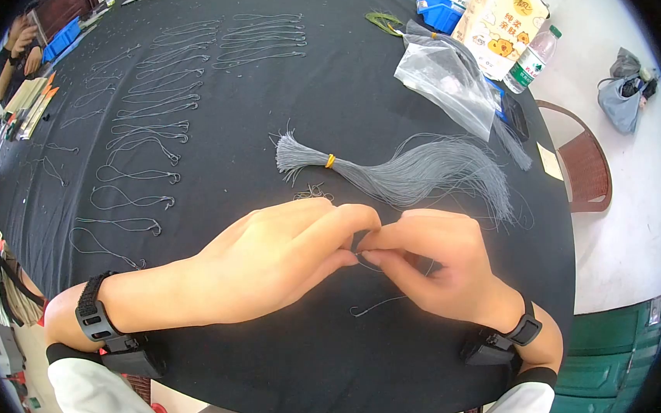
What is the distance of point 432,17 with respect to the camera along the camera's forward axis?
1.240 feet

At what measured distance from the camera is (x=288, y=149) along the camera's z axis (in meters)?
0.23

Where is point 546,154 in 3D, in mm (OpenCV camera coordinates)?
(450, -110, 331)

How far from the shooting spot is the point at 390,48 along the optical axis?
330 mm

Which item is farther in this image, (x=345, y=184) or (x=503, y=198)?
(x=503, y=198)

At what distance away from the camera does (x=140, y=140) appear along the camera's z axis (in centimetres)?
20.0

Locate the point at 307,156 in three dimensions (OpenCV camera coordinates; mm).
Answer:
(-22, -48, 223)

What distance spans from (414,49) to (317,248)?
11.96 inches

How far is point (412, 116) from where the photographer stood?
28.2cm

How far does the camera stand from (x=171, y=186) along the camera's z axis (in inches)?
7.57

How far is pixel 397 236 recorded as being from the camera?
142mm

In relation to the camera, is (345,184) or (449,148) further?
(449,148)

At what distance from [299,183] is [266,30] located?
282 millimetres

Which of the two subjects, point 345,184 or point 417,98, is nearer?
point 345,184

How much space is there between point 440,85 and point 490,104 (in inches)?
3.86

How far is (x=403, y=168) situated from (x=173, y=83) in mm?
312

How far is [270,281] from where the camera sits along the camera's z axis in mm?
104

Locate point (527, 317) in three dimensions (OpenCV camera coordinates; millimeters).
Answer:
(184, 102, 145)

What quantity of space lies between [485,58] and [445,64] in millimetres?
204

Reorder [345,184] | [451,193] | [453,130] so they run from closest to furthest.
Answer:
[345,184], [451,193], [453,130]

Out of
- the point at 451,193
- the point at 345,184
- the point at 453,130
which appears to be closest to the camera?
the point at 345,184

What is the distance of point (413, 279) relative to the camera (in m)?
0.14

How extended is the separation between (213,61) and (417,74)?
0.909 feet
